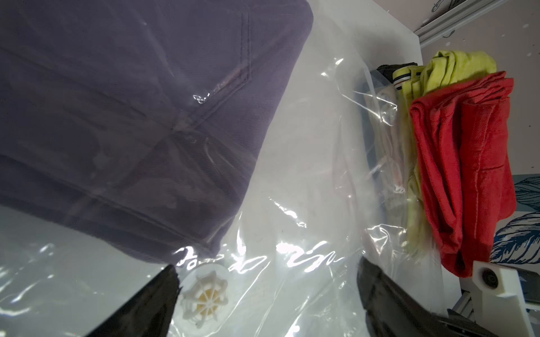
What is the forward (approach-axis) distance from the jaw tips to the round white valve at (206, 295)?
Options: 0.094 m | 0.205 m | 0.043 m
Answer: 0.043 m
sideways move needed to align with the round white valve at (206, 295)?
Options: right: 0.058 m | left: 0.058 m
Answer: left: 0.058 m
